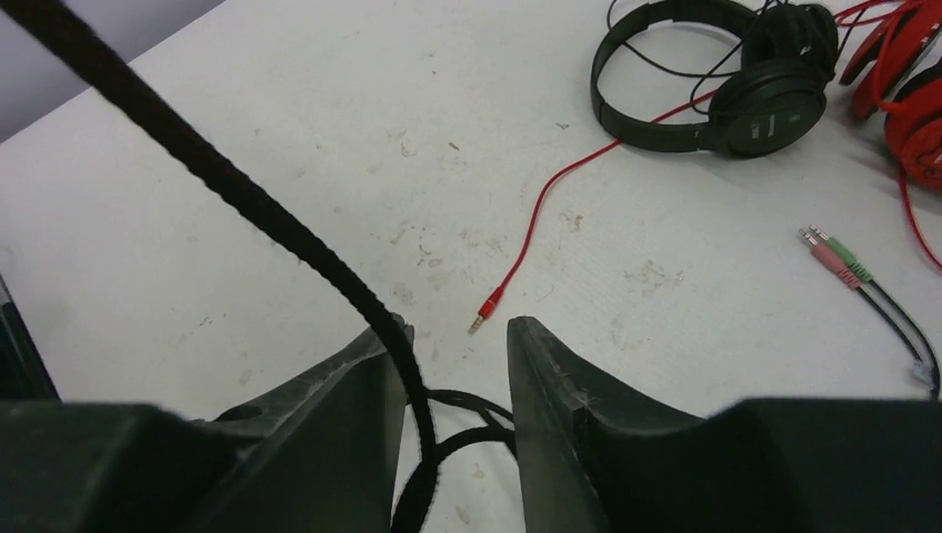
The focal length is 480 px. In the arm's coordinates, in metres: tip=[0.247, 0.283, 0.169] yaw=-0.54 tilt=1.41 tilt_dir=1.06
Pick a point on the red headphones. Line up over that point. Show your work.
Red headphones: pixel (898, 43)
Spot straight below the gripper: (506, 433)
Error right in the picture ≈ 0.266 m
Error up in the picture ≈ 0.215 m
Picture right, in the arm's axes = (cos(yaw), sin(yaw)) = (cos(-0.54), sin(-0.54)) = (0.858, -0.514)
Picture up, in the arm's axes = (-sin(yaw), cos(yaw)) = (0.514, 0.858)
Move = error right × picture right + error up × picture up = 0.266 × (0.858, -0.514) + 0.215 × (0.514, 0.858) = (0.339, 0.048) m
Goal = tip + move = (0.247, 0.283) + (0.339, 0.048) = (0.586, 0.331) m
Length of the move = √(0.339² + 0.048²) = 0.342 m
Lined up already (within 0.02 m)? 0.342 ≥ 0.02, so no
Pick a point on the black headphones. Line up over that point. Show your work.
Black headphones: pixel (770, 102)
Spot straight below the gripper: (506, 433)
Error right in the picture ≈ 0.186 m
Error up in the picture ≈ 0.188 m
Picture right, in the arm's axes = (cos(yaw), sin(yaw)) = (cos(-0.54), sin(-0.54)) = (0.858, -0.514)
Picture up, in the arm's axes = (-sin(yaw), cos(yaw)) = (0.514, 0.858)
Move = error right × picture right + error up × picture up = 0.186 × (0.858, -0.514) + 0.188 × (0.514, 0.858) = (0.256, 0.066) m
Goal = tip + move = (0.247, 0.283) + (0.256, 0.066) = (0.503, 0.349) m
Length of the move = √(0.256² + 0.066²) = 0.264 m
Lined up already (within 0.02 m)? 0.264 ≥ 0.02, so no
